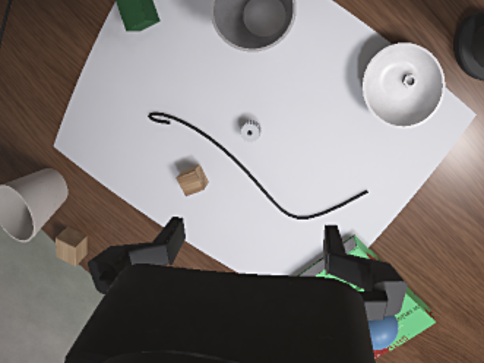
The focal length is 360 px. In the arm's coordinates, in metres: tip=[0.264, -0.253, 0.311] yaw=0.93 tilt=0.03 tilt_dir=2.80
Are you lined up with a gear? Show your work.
Gear: pixel (252, 133)
Where the gripper would land: (286, 109)
Error right in the picture: about -0.041 m
Error up in the picture: about -0.030 m
Picture right, in the arm's axes = (cos(yaw), sin(yaw)) = (cos(0.93), sin(0.93)) = (0.598, 0.802)
Picture up, in the arm's axes = (-sin(yaw), cos(yaw)) = (-0.802, 0.598)
Move = error right * picture right + error up * picture up = -0.041 * (0.598, 0.802) + (-0.030) * (-0.802, 0.598) = (0.000, -0.051) m
Target = tip + move = (0.264, -0.253) + (0.000, -0.051) = (0.264, -0.304) m
Distance to move = sqrt(0.000^2 + (-0.051)^2) = 0.051 m
Lined up (within 0.02 m)? 0.051 >= 0.02, so no
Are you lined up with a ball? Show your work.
Ball: pixel (383, 331)
Where the gripper would land: (286, 109)
Error right in the picture: about 0.142 m
Error up in the picture: about -0.283 m
Picture right, in the arm's axes = (cos(yaw), sin(yaw)) = (cos(0.93), sin(0.93)) = (0.598, 0.802)
Picture up, in the arm's axes = (-sin(yaw), cos(yaw)) = (-0.802, 0.598)
Move = error right * picture right + error up * picture up = 0.142 * (0.598, 0.802) + (-0.283) * (-0.802, 0.598) = (0.312, -0.055) m
Target = tip + move = (0.264, -0.253) + (0.312, -0.055) = (0.576, -0.308) m
Distance to move = sqrt(0.312^2 + (-0.055)^2) = 0.317 m
Lined up (within 0.02 m)? 0.317 >= 0.02, so no
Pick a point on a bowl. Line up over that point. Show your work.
Bowl: pixel (395, 94)
Where the gripper would land: (286, 109)
Error right in the picture: about 0.136 m
Error up in the picture: about 0.025 m
Picture right, in the arm's axes = (cos(yaw), sin(yaw)) = (cos(0.93), sin(0.93)) = (0.598, 0.802)
Picture up, in the arm's axes = (-sin(yaw), cos(yaw)) = (-0.802, 0.598)
Move = error right * picture right + error up * picture up = 0.136 * (0.598, 0.802) + 0.025 * (-0.802, 0.598) = (0.061, 0.124) m
Target = tip + move = (0.264, -0.253) + (0.061, 0.124) = (0.325, -0.129) m
Distance to move = sqrt(0.061^2 + 0.124^2) = 0.138 m
Lined up to begin with (within 0.02 m)? 0.138 >= 0.02, so no
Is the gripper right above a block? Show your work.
Block: pixel (192, 180)
Where the gripper would land: (286, 109)
Error right in the picture: about -0.120 m
Error up in the picture: about -0.090 m
Picture right, in the arm's axes = (cos(yaw), sin(yaw)) = (cos(0.93), sin(0.93)) = (0.598, 0.802)
Picture up, in the arm's axes = (-sin(yaw), cos(yaw)) = (-0.802, 0.598)
Move = error right * picture right + error up * picture up = -0.120 * (0.598, 0.802) + (-0.090) * (-0.802, 0.598) = (0.000, -0.150) m
Target = tip + move = (0.264, -0.253) + (0.000, -0.150) = (0.264, -0.403) m
Distance to move = sqrt(0.000^2 + (-0.150)^2) = 0.150 m
Lined up (within 0.02 m)? 0.150 >= 0.02, so no
